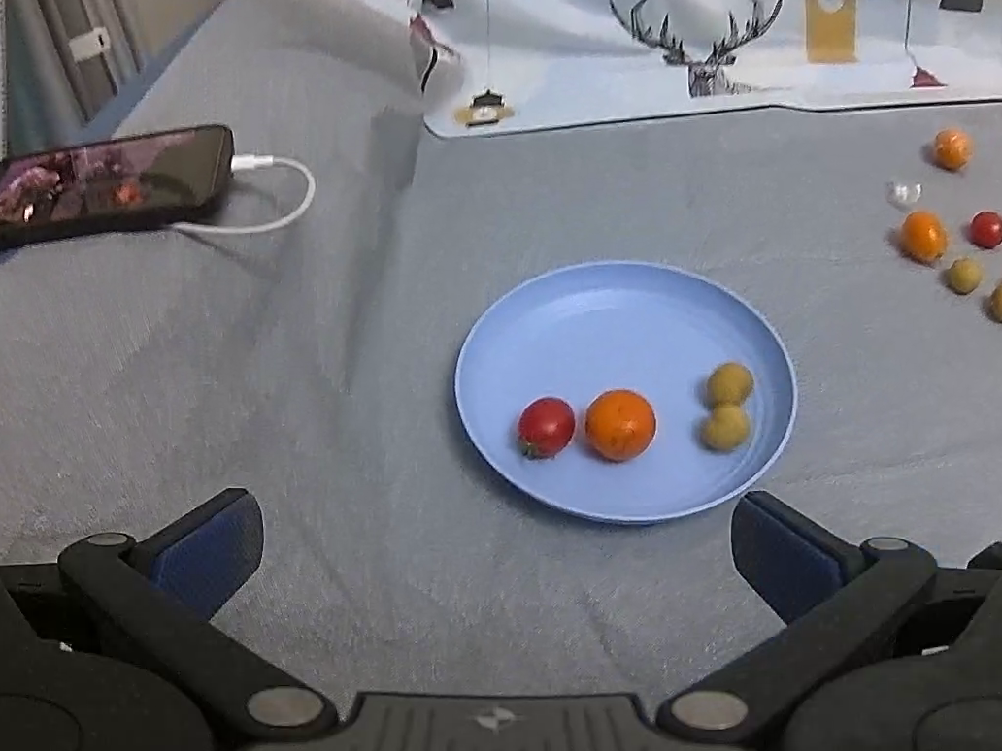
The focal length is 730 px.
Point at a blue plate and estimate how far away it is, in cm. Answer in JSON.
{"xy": [601, 306], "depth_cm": 48.3}
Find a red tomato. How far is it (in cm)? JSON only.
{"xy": [546, 424], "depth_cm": 39.6}
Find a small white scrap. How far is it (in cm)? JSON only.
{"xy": [903, 190], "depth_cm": 56.1}
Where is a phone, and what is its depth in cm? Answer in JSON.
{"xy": [96, 187], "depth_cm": 33.8}
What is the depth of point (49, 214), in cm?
32.1
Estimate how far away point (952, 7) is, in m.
0.657
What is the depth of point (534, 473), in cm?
39.6
